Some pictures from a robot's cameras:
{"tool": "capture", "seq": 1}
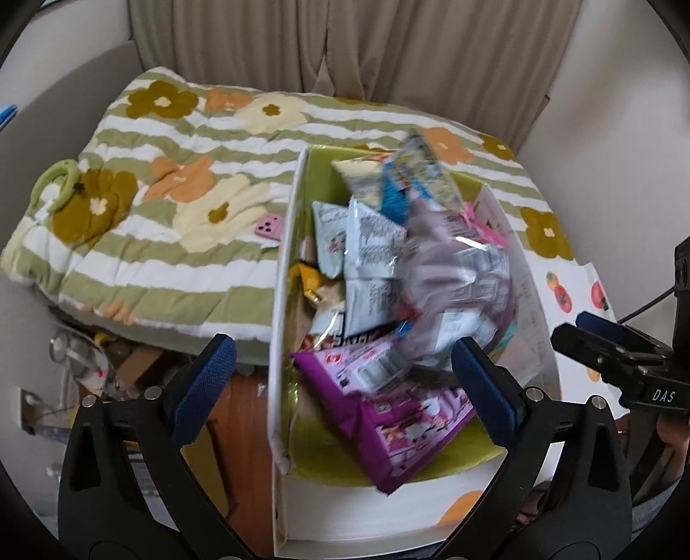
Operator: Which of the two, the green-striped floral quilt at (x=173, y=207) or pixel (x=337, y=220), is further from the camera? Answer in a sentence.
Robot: It's the green-striped floral quilt at (x=173, y=207).
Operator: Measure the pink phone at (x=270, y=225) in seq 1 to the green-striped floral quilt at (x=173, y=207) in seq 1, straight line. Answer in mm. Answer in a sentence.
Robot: I'd say 306 millimetres.
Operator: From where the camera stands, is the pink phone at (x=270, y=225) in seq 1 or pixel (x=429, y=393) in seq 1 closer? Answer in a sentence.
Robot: Pixel (x=429, y=393) in seq 1 is in front.
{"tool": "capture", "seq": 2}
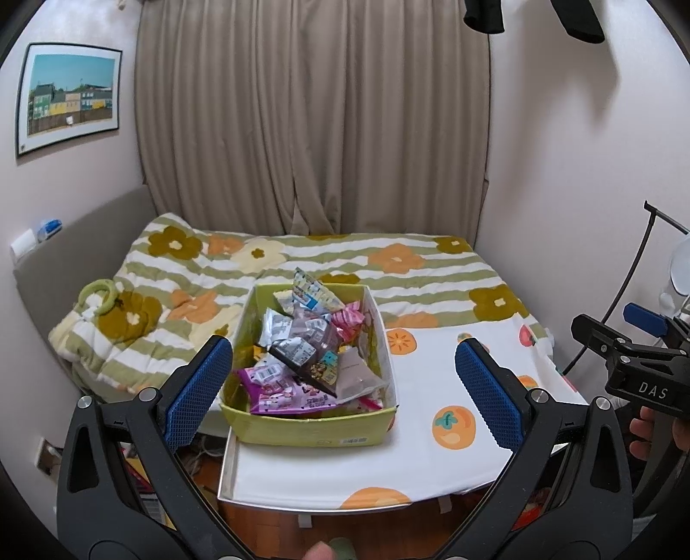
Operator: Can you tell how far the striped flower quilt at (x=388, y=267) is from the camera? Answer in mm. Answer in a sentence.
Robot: It's roughly 1402 millimetres from the lens.
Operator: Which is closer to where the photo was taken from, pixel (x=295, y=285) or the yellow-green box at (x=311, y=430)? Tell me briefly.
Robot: Going with the yellow-green box at (x=311, y=430).
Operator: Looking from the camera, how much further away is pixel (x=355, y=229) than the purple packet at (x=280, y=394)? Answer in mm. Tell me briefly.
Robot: by 1411 millimetres
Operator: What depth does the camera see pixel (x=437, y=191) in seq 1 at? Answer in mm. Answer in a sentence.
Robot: Pixel (x=437, y=191) in seq 1 sits about 281 millimetres away.
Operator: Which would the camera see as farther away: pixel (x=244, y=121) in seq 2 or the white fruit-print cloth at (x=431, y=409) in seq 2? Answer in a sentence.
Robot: The farther one is pixel (x=244, y=121) in seq 2.
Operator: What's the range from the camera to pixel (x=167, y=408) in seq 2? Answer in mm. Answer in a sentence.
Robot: Its depth is about 63 millimetres.
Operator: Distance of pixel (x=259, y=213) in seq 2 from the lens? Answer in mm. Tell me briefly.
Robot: Roughly 1651 millimetres from the viewpoint.
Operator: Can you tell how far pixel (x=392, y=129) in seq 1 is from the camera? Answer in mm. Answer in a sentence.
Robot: The camera is 1065 millimetres from pixel (x=392, y=129) in seq 1.
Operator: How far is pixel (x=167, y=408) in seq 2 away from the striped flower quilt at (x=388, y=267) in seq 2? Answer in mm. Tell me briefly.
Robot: 1370 millimetres
